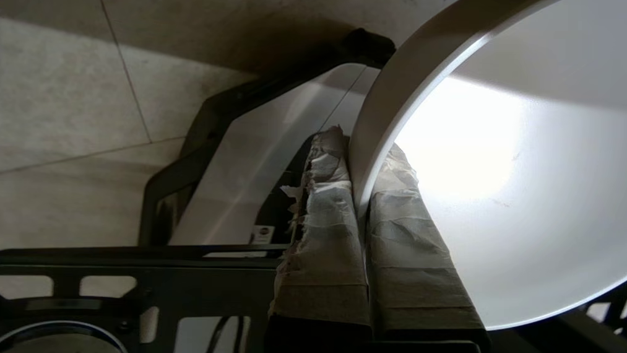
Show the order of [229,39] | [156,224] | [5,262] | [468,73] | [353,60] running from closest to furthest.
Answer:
[468,73] < [5,262] < [353,60] < [156,224] < [229,39]

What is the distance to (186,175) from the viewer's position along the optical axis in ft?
1.64

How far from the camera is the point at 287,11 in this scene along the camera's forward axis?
63.8 centimetres

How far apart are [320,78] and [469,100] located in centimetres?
32.6

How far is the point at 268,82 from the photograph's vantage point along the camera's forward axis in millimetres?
474

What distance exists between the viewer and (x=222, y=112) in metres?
0.48

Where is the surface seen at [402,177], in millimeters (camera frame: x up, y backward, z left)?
(0, -97, -21)

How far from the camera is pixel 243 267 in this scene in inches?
12.19

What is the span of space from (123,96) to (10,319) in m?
0.46

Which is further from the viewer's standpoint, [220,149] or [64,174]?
[64,174]

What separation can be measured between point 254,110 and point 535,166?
1.162ft

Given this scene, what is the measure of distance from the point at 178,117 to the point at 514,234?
62.1cm

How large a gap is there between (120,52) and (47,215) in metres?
0.33

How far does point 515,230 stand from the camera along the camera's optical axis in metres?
0.16

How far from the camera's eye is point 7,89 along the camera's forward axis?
594mm

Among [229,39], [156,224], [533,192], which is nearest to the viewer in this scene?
[533,192]

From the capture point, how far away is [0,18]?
54.5cm

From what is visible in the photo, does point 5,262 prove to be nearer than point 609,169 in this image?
No

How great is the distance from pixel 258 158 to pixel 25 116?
407 millimetres

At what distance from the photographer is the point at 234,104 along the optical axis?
478 mm

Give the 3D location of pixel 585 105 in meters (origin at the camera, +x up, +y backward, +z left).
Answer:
(0.025, -0.137, -0.095)

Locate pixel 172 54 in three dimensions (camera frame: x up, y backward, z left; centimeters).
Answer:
(19.0, -62.8, 21.9)

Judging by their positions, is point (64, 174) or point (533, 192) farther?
point (64, 174)
